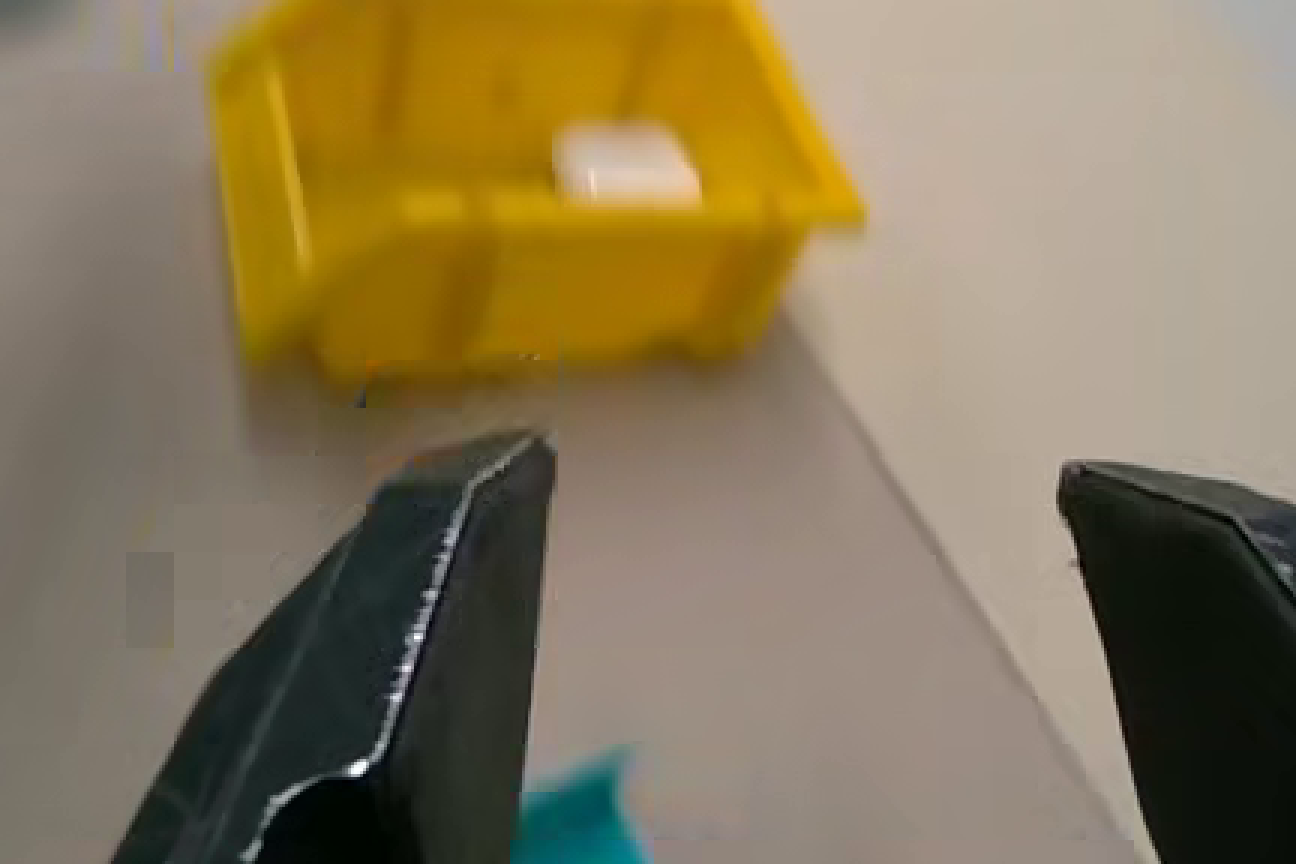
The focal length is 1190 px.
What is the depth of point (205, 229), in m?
0.35
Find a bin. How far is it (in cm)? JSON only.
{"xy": [511, 259], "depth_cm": 31.5}
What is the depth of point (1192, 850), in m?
0.08
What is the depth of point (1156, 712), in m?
0.09
